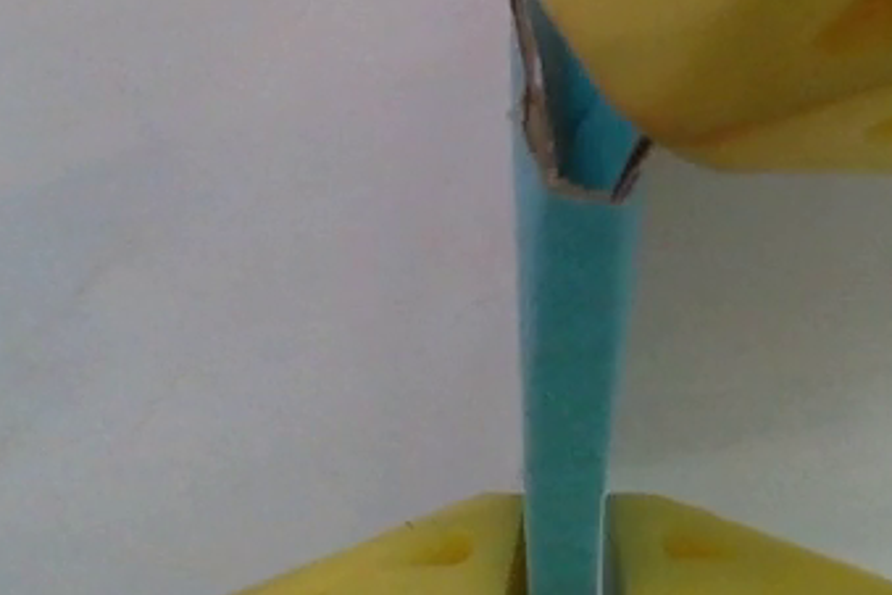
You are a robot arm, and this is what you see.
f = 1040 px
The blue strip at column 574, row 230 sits 4.6 cm from the gripper's fingertips.
